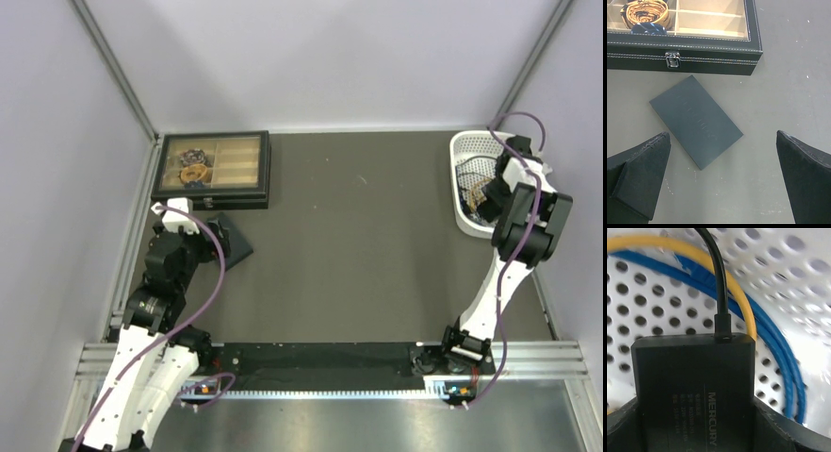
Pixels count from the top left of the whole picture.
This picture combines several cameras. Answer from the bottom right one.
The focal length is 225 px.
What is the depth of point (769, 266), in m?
0.096
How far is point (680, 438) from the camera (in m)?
0.116
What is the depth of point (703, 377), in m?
0.106
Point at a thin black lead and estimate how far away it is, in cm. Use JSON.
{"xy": [718, 279], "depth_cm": 10.7}
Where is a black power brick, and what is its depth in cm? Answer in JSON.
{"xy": [692, 377], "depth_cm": 10.5}
